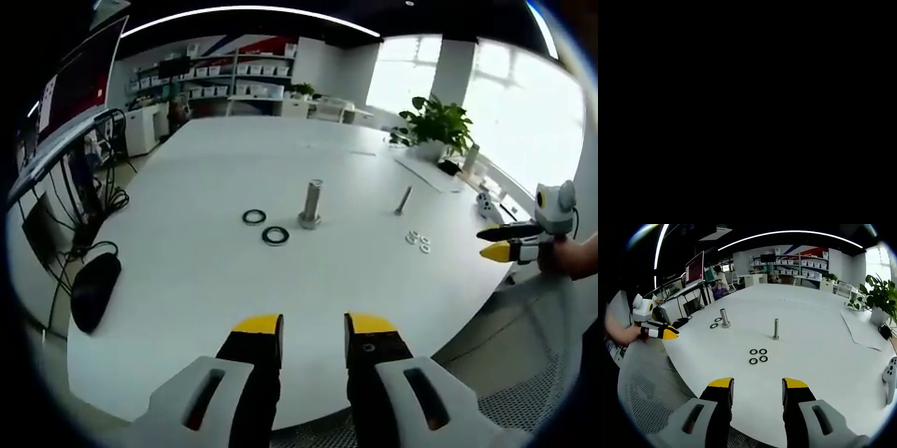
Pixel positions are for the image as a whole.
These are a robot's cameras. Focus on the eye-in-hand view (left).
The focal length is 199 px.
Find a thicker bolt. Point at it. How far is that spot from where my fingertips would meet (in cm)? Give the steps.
Where the fingertips would meet: at (307, 303), depth ≈ 12.4 cm
Thicker bolt: at (310, 205), depth ≈ 26.7 cm
Ahead = object depth - fingertip depth = 26.7 - 12.4 = 14.3 cm
Right of the fingertips ≈ 0.2 cm
Down from the fingertips ≈ -7.9 cm
Distance = √(ahead² + right² + down²) = √(14.3² + 0.2² + (-7.9)²) = 16.3 cm
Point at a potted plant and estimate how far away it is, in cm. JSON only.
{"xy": [435, 126], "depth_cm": 74.1}
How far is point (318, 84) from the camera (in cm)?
411.0
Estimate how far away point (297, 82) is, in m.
4.00
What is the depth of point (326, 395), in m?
0.12
